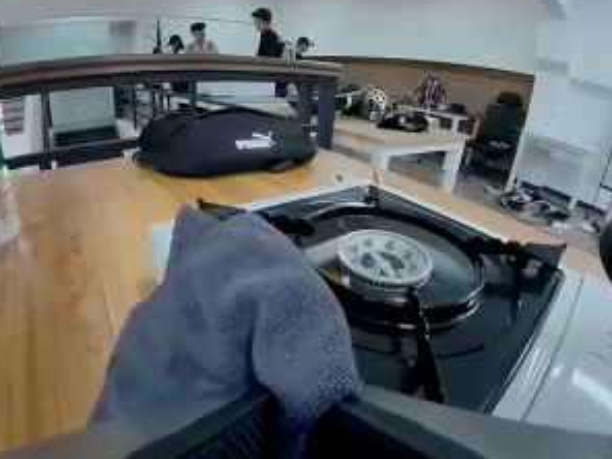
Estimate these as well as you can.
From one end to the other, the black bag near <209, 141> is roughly 35.2 centimeters.
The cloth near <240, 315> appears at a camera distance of 10.4 centimeters.
